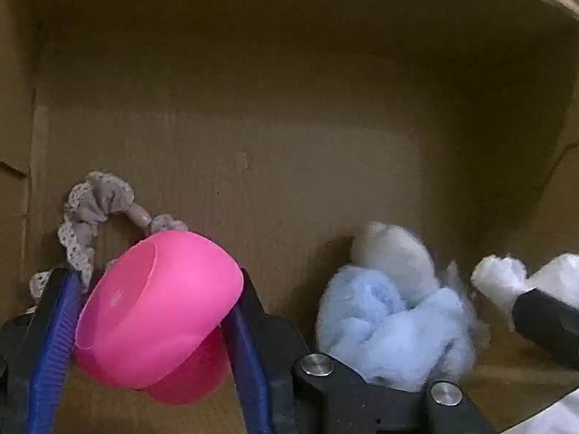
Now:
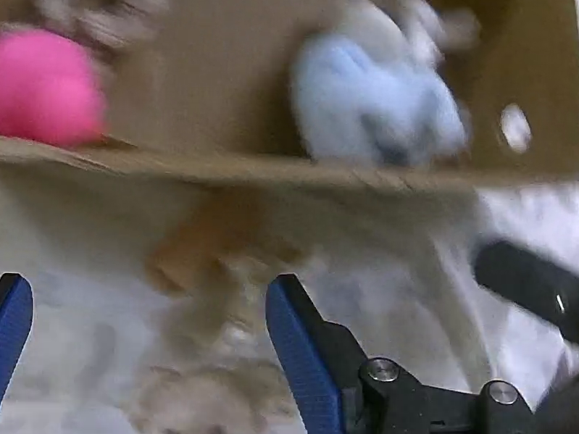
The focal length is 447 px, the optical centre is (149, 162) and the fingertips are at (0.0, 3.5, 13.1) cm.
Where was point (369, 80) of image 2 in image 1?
[393, 325]
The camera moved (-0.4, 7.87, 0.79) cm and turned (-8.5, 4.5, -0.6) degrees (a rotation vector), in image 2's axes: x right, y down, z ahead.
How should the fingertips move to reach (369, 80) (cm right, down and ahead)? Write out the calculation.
Same point in image 1: (393, 325)
Lens distortion: too large to triangulate
Depth ≈ 15.3 cm
Right of the camera ≈ 8.3 cm
Down from the camera ≈ -3.1 cm
From the fingertips = (right, down, depth) − fingertips = (8.3, -3.1, 15.3) − (0.0, 3.5, 13.1) = (8.3, -6.6, 2.2) cm
If I closed now, would that point be between the fingertips? no
